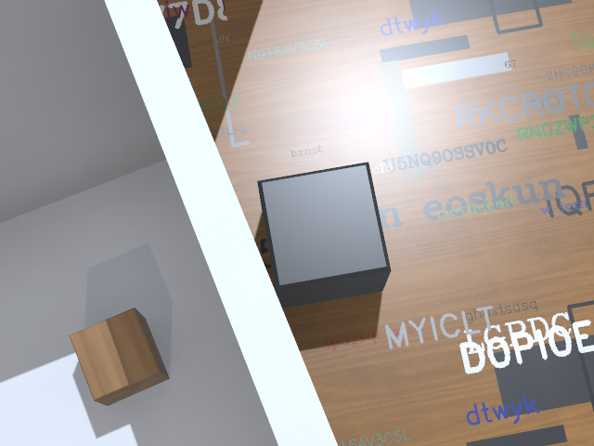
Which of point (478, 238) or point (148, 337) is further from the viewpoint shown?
point (478, 238)

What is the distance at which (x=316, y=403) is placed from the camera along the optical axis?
0.676ft

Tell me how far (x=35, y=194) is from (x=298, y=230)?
0.108 m

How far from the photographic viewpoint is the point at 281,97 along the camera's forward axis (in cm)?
40.6

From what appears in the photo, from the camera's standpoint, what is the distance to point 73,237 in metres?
0.388

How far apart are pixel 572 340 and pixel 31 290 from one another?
215 millimetres

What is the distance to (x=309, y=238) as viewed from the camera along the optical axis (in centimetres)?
34.7

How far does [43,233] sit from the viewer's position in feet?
1.276

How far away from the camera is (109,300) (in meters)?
0.382

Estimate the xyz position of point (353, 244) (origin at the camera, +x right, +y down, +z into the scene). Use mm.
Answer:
(20, 8, 347)

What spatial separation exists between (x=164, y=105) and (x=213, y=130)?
0.179 m

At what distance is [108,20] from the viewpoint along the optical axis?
0.277 meters

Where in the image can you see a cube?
(324, 235)

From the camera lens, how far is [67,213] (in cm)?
39.1

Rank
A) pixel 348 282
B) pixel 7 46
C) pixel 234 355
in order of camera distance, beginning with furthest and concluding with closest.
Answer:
1. pixel 234 355
2. pixel 348 282
3. pixel 7 46

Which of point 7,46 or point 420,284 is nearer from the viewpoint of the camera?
point 7,46

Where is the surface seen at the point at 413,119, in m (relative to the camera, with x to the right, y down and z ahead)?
(0.049, -0.043, 0.403)
